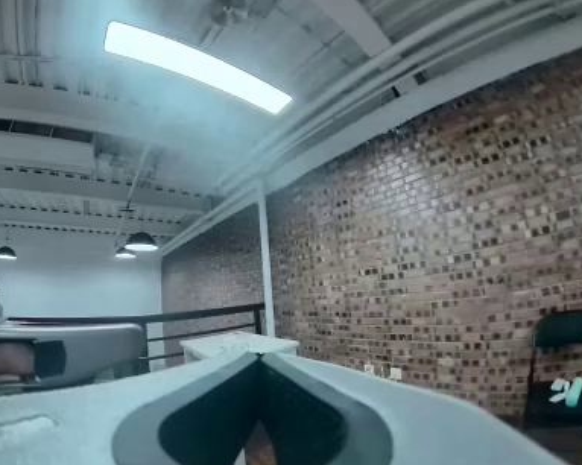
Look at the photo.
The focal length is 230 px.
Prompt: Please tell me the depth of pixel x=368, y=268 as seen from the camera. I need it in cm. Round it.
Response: 195 centimeters

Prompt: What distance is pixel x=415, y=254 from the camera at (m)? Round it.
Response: 1.68 meters

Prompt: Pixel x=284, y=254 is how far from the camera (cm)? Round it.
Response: 270 centimeters

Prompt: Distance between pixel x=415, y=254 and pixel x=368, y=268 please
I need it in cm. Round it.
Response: 42 centimeters

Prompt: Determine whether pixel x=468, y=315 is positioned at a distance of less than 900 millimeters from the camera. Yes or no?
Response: no

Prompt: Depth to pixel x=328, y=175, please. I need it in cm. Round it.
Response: 235 centimeters

